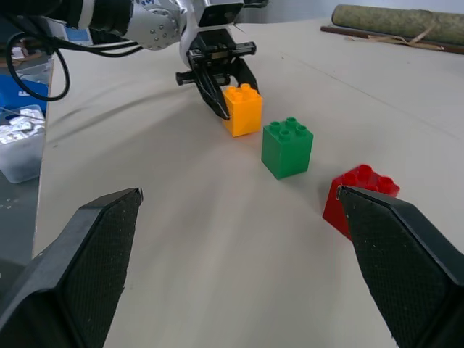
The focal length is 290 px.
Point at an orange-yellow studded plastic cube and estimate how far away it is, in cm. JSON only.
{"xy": [243, 101], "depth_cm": 27.9}
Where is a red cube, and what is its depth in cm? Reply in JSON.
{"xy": [361, 177], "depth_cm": 19.3}
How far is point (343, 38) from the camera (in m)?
0.620
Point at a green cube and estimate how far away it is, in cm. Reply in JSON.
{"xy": [287, 139], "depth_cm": 22.8}
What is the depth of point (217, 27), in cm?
32.1
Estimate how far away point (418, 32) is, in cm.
59.3
